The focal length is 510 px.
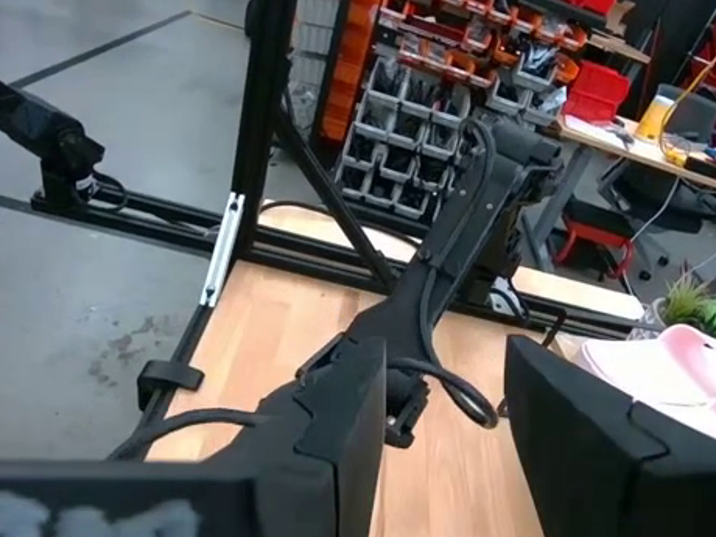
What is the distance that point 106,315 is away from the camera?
1656 mm

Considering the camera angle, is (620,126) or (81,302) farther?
(620,126)

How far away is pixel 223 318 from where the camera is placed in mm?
636

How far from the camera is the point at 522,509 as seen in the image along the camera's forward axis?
20.57 inches

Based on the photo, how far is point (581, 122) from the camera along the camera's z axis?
2234 millimetres

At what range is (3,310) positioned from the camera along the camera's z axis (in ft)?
5.165

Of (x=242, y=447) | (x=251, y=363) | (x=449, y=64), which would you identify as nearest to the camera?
(x=242, y=447)

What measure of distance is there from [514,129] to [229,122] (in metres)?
2.781

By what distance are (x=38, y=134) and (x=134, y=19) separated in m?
4.111

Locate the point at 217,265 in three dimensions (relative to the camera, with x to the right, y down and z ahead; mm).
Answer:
(-177, -4, 654)

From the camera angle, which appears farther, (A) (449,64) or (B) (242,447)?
(A) (449,64)

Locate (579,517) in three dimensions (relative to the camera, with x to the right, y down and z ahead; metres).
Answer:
(0.031, 0.035, 0.068)

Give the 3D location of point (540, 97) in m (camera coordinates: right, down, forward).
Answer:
(0.771, -0.721, 2.070)

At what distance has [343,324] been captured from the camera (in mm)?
682

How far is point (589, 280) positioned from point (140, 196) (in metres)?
2.459

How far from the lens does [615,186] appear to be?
2.796 m

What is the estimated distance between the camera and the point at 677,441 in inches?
2.30

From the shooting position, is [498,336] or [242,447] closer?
[242,447]

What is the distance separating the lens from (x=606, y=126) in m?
2.282

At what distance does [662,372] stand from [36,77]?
329.4 centimetres

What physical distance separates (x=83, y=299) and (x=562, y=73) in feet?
6.480

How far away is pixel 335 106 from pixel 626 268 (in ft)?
6.113

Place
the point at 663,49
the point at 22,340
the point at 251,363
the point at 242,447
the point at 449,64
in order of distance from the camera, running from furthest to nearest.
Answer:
the point at 663,49, the point at 449,64, the point at 22,340, the point at 251,363, the point at 242,447
